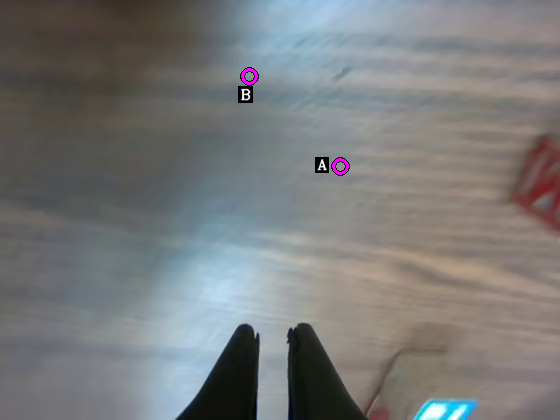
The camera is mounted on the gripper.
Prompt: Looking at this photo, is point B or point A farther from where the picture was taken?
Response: Point A

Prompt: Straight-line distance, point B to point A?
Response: 48 millimeters

